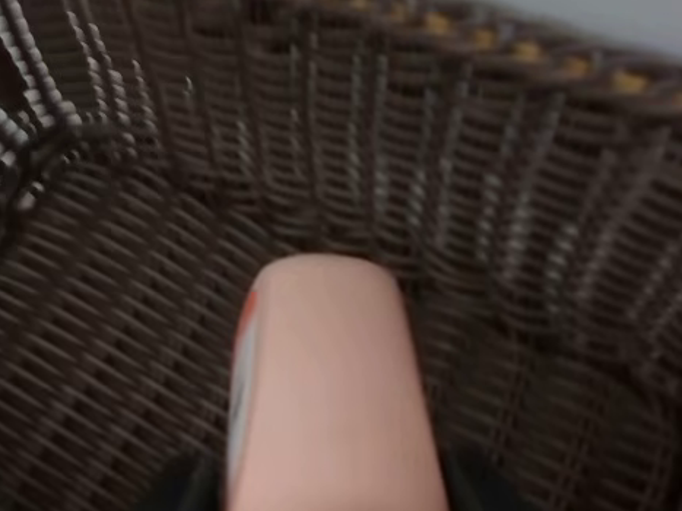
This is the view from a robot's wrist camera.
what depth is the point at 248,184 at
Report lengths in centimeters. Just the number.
30.2
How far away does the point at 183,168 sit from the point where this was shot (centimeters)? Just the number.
31.3
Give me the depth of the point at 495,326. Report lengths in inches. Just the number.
11.3
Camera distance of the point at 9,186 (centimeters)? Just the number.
31.1
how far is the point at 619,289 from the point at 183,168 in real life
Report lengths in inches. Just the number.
6.0
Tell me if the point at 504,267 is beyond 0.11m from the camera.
Yep
